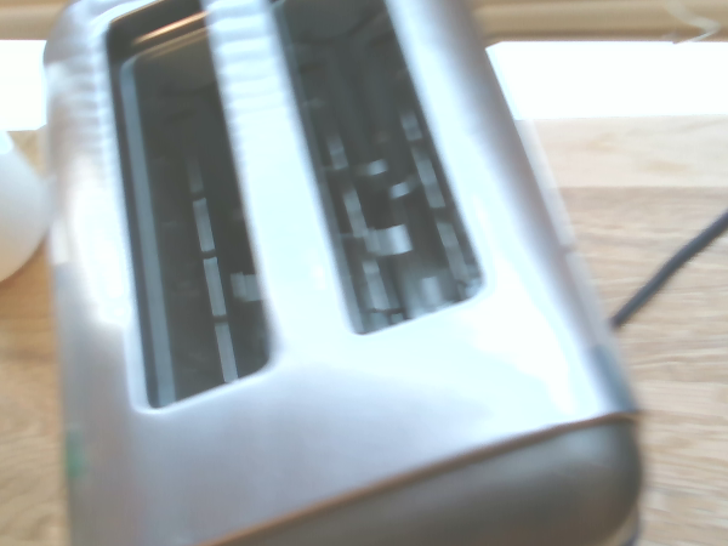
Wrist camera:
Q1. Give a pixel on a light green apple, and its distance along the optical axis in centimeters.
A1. I can't spot any light green apple.

Q2. How far do you reckon the spot at pixel 405,402 is from the spot at pixel 445,367? In centimeters, please.
A2. That's roughly 1.3 cm.

Q3. Find the toaster. Give the pixel, then the depth in centimeters.
A3. 318,288, 19.1 cm

Q4. Which of the spot at pixel 267,377 and the spot at pixel 310,5 is at the greater distance from the camera?
A4. The spot at pixel 310,5, it's more distant.

